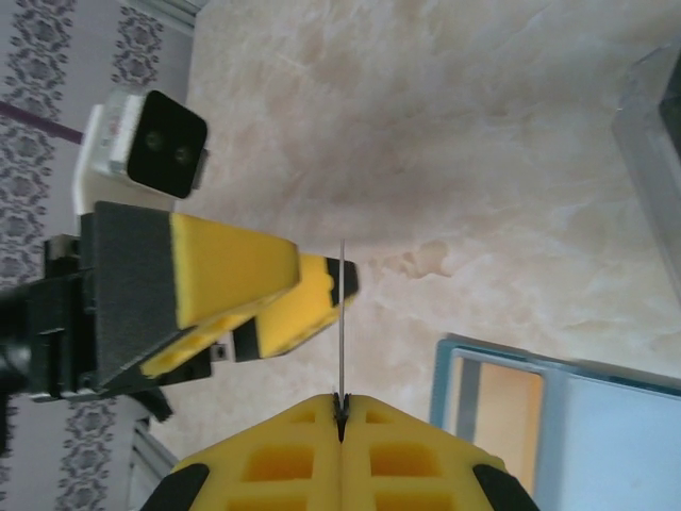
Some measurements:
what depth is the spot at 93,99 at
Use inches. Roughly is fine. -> The depth is 26 inches.
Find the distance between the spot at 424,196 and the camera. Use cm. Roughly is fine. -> Maybe 31 centimeters.
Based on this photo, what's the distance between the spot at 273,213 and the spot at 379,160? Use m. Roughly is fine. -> 0.16 meters
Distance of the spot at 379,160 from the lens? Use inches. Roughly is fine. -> 14 inches or so.
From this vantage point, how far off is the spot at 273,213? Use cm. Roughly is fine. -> About 46 centimeters.
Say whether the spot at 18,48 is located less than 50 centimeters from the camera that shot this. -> Nope.
